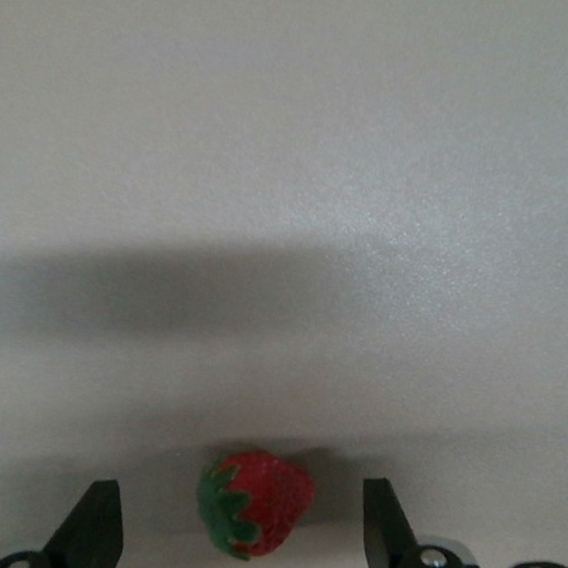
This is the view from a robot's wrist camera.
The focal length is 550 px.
Query: what sideways move puts the gripper in line with the small red strawberry in cm?
Result: Right by 0.4 cm.
Query: Is the small red strawberry higher or lower than the gripper's aim point in the wrist camera, and by what distance in cm?
Result: Up by 0.6 cm.
Query: distance camera the small red strawberry
Report lengths in cm.
Result: 15.8 cm.
